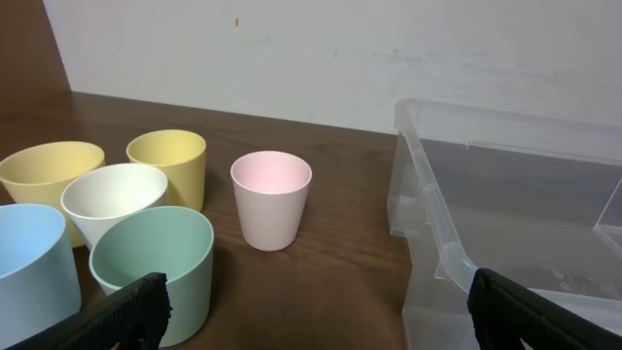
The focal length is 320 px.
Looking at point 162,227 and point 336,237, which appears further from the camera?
point 336,237

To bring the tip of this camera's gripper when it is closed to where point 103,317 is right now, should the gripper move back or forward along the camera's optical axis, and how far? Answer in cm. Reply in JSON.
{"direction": "back", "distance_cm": 2.7}

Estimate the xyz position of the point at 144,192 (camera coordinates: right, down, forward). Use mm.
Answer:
(-159, 15, 294)

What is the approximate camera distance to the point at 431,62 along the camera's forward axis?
0.54m

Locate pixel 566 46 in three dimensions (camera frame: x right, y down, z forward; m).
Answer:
(0.402, -0.206, 0.497)

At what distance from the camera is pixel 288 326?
26.2 cm

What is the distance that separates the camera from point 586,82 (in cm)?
51.9

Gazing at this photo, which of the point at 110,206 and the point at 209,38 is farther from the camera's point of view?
the point at 209,38

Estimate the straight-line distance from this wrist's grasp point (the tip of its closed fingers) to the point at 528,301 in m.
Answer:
0.06

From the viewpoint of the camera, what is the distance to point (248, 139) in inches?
21.35

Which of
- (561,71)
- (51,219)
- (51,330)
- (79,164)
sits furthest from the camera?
(561,71)

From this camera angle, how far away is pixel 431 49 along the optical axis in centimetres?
52.4

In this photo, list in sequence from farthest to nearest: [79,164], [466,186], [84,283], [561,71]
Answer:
[561,71]
[466,186]
[79,164]
[84,283]

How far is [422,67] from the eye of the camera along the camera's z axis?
54.1cm

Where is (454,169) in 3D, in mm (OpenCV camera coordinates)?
(178, -8, 399)

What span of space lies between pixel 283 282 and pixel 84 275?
18.3 cm

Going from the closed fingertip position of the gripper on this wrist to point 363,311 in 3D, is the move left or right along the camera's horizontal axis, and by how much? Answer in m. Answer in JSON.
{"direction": "right", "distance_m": 0.046}

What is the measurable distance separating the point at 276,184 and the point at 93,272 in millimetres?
190

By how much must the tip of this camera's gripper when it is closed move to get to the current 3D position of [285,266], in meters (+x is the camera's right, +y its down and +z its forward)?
(-0.027, 0.058, 0.221)

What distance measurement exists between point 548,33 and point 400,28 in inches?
9.00

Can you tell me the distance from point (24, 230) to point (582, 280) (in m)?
0.52

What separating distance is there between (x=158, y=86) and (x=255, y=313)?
52.7 cm

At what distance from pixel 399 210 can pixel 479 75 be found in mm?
332

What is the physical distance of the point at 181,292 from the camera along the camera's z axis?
20.8cm

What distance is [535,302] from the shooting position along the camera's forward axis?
6.5 centimetres

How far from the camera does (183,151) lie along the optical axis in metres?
0.36

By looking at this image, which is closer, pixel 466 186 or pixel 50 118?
pixel 466 186
